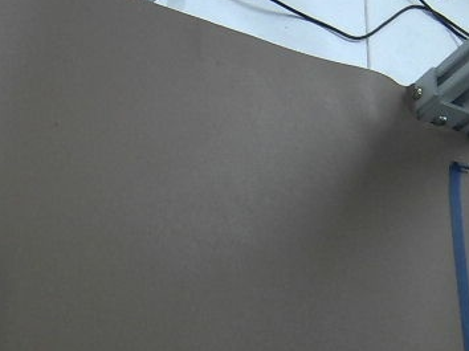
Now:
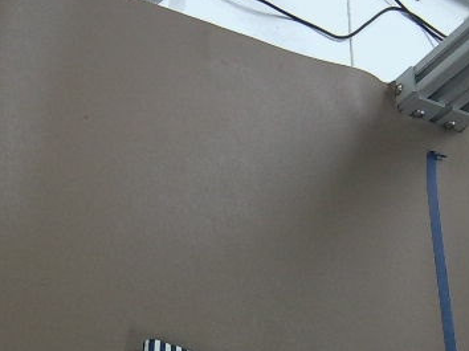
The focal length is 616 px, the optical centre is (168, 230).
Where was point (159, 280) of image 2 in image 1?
[133, 311]
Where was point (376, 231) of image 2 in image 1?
[390, 253]
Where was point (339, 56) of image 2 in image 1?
[354, 57]
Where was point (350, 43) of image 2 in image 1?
[367, 43]
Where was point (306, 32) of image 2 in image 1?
[319, 32]
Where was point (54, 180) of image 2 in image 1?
[15, 196]
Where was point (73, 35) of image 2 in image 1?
[45, 32]
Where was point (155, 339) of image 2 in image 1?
out of view
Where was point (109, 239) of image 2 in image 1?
[76, 263]
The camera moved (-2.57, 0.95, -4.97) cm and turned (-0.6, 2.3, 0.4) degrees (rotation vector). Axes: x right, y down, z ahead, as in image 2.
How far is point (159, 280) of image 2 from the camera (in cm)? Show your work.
In image 1: (133, 311)
Lens distortion: small
Without the rotation = (133, 311) rotated by (0.6, -2.3, -0.4) degrees = (109, 305)
Shift in x = 109 - 159 = -50 px
Pixels from centre = 109 - 168 = -59 px
Depth = (focal length * move right - pixels from centre * move ahead) / shift = (616 * (-2.57) - (-59) * (-4.97)) / (-50) = (-1583.12 - 293.23) / (-50) = -1876.35 / (-50) = 37.5 cm
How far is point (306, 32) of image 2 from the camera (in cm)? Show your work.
In image 1: (319, 32)
Lens distortion: small
Without the rotation = (319, 32) rotated by (0.6, -2.3, -0.4) degrees = (292, 26)
Shift in x = 292 - 306 = -14 px
Pixels from centre = 292 - 168 = 124 px
Depth = (focal length * move right - pixels from centre * move ahead) / shift = (616 * (-2.57) - 124 * (-4.97)) / (-14) = (-1583.12 - (-616.28)) / (-14) = -966.84 / (-14) = 69.1 cm
